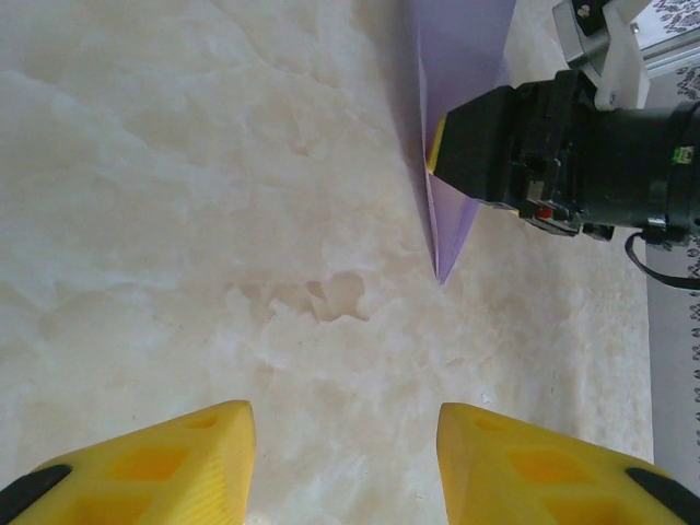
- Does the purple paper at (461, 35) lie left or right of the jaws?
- right
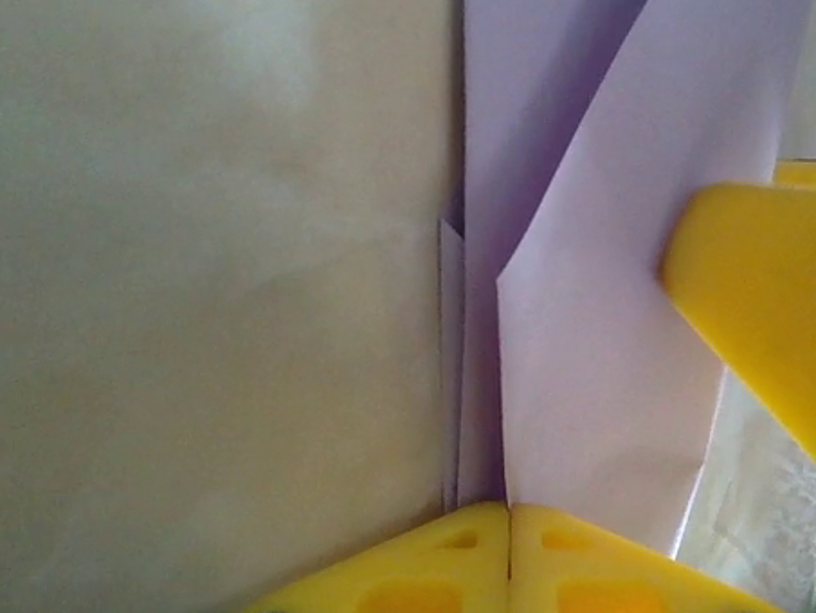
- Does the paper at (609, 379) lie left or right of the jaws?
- right
